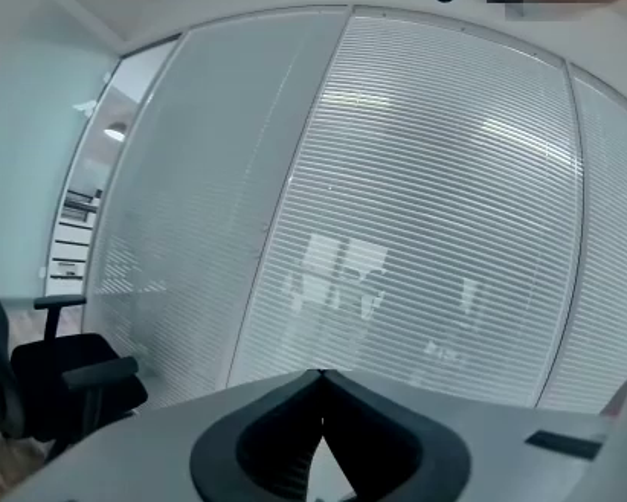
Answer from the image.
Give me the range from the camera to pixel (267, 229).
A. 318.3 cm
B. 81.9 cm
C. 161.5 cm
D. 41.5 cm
B
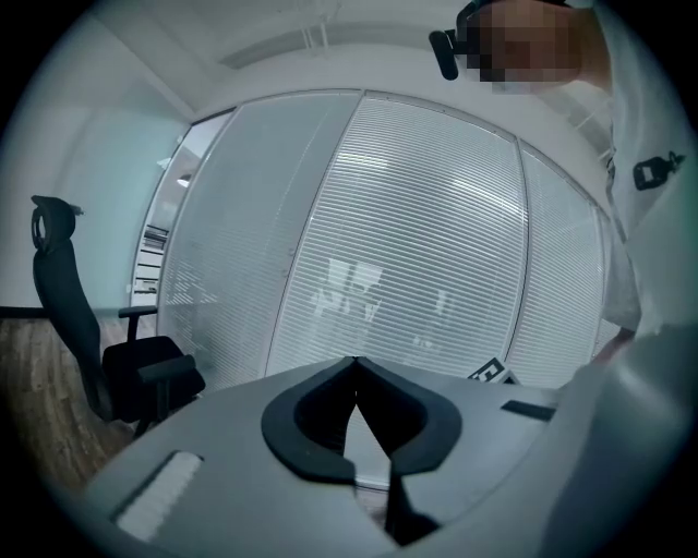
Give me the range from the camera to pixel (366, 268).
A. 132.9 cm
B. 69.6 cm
B
